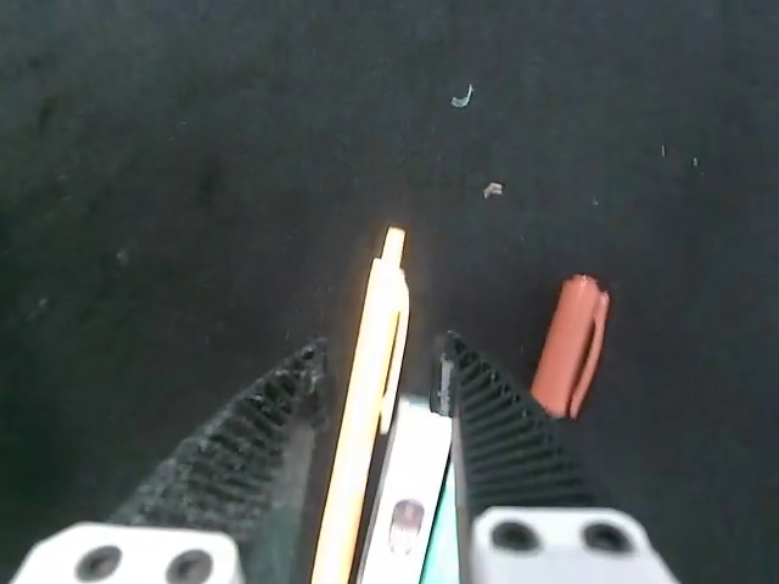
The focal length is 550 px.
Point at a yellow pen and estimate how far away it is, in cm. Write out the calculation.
Pixel: (374, 377)
Endpoints: (345, 404), (392, 413)
Size in pixels = sqrt((392 - 345)**2 + (413 - 404)**2) = 48 px
Physical size ~ 1.5 cm
Depth = focal length * physical size / size in pixels = 550 * 1.5 / 48 = 17.2 cm
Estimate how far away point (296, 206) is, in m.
0.167
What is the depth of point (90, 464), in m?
0.167
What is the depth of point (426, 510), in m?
0.171
